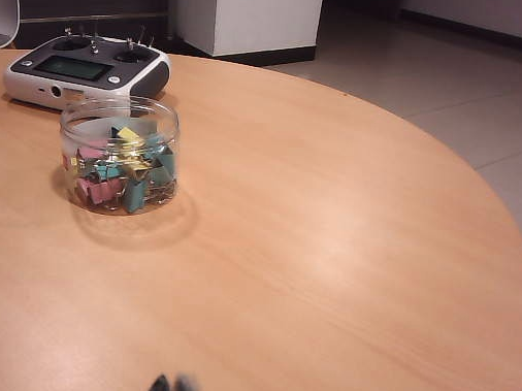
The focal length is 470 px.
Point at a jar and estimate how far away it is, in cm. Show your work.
Pixel: (119, 140)
Edges: (63, 154), (176, 154)
Span in the image = 176 - 63 = 113 px
Actual span ≈ 9.1 cm
Depth = focal length · actual span / span in the image = 470 · 9.1 / 113 = 37.8 cm
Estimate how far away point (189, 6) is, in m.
3.360
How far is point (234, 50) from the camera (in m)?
3.356
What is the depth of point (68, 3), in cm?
315.8
